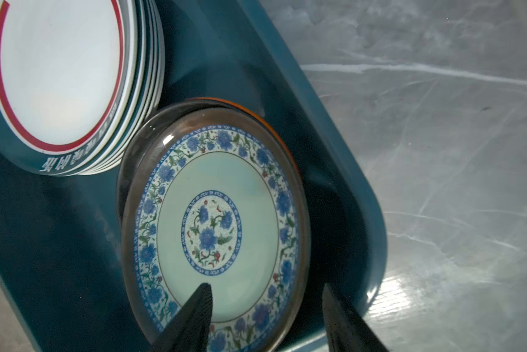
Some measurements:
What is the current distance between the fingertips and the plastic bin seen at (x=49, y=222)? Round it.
That's about 22 cm.
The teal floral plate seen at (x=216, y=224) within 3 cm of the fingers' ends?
Nope
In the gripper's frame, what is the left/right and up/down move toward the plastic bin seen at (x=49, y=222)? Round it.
Move 20 cm left and 3 cm down.
